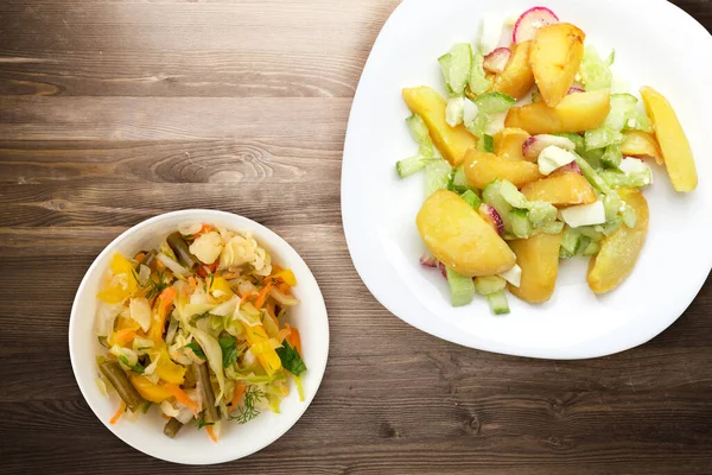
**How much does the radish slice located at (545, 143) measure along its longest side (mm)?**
34

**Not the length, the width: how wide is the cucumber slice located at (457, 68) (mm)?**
20

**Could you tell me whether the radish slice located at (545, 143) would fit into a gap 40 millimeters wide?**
yes

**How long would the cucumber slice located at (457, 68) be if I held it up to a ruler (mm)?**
36

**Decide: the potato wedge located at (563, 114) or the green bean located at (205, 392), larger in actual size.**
potato wedge

